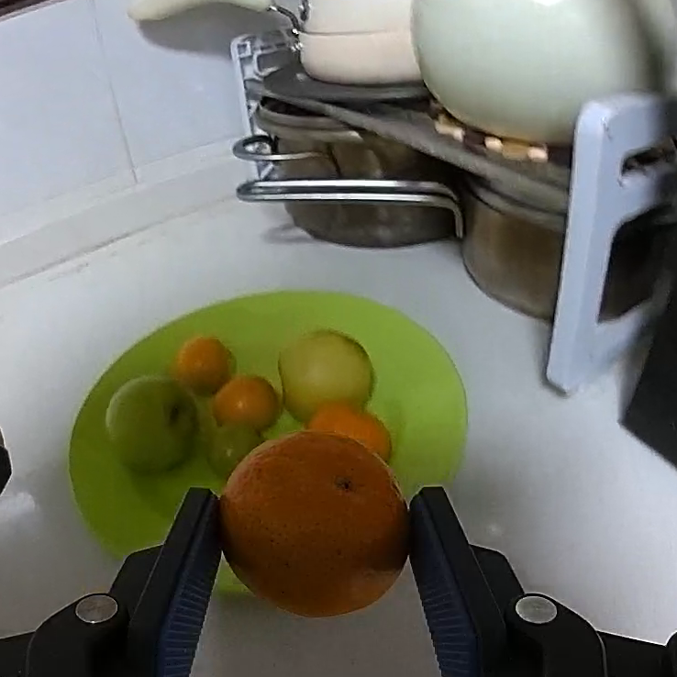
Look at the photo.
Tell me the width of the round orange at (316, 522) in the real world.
around 1.5 inches

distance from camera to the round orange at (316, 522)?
around 4.1 inches

